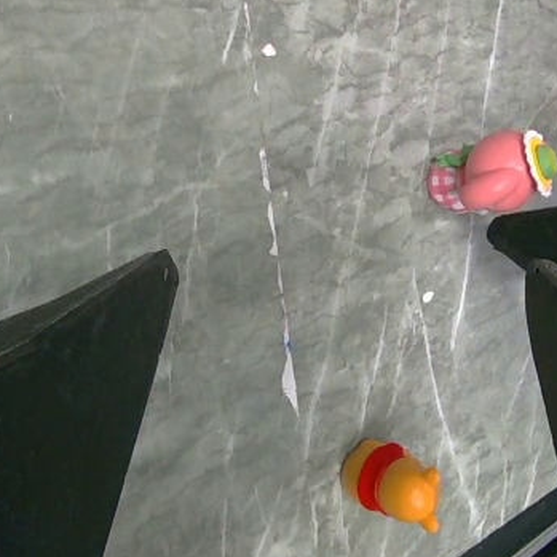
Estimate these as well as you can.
(1) How wide is the orange toy located at (393, 485), for grasping purposes? Use millimetres. Use a full sentence.
Solution: The width of the orange toy located at (393, 485) is 25 mm.
(2) Is the pink figurine located at (492, 176) or is the orange toy located at (393, 485) the farther one from the camera? Use a full sentence.
Solution: Of the pink figurine located at (492, 176) and the orange toy located at (393, 485), the one farther from the camera is the pink figurine.
